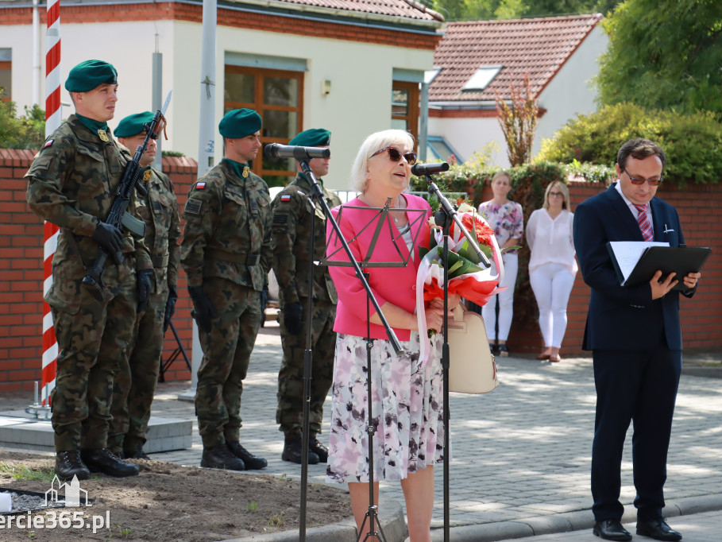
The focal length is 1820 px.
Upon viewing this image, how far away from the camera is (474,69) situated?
5699 cm

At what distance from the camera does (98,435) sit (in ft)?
34.9

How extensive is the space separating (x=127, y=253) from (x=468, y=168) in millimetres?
14192

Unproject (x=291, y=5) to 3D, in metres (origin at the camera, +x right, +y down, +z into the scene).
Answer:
(-1.26, -4.77, 32.66)

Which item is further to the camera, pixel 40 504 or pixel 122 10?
pixel 122 10

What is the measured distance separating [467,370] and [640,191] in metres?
2.42

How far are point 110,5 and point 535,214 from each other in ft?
36.9

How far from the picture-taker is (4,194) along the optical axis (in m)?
16.3

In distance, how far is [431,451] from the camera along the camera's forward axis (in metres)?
8.39

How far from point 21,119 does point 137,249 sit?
7266mm

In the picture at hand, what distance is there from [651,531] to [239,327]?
3.15 meters

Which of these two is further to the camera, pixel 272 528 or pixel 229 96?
pixel 229 96

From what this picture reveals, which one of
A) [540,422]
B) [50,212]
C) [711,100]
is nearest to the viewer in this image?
[50,212]

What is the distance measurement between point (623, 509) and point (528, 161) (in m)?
15.2

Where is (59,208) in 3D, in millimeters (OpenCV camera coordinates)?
(-1645, -341, 9906)

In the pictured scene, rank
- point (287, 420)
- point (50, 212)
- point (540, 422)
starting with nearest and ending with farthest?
point (50, 212) < point (287, 420) < point (540, 422)

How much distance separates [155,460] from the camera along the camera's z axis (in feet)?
38.0

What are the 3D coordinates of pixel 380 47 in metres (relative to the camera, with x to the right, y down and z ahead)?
(0.39, -4.37, 35.50)

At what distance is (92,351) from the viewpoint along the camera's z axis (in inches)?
403

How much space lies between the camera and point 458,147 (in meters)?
55.8

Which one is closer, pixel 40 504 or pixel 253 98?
pixel 40 504

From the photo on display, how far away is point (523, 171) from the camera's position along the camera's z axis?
23.3 meters

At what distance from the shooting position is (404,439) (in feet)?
26.9
